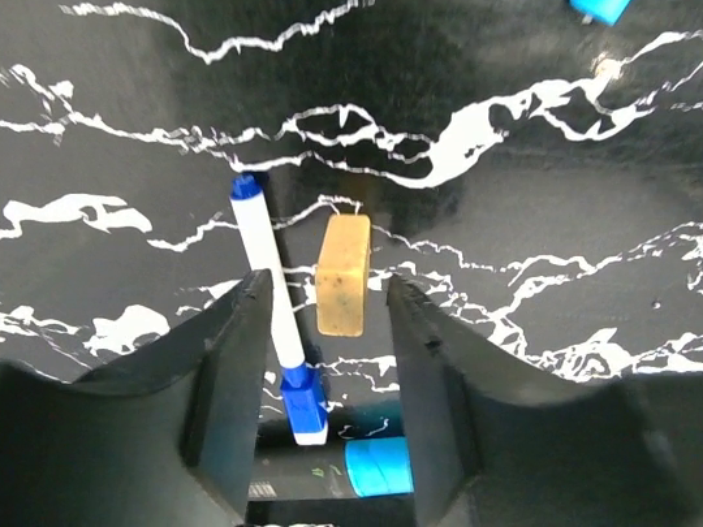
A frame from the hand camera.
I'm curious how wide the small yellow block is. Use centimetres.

1.3 centimetres

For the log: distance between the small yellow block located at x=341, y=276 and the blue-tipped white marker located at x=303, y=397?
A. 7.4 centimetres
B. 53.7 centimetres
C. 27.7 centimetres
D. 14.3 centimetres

A

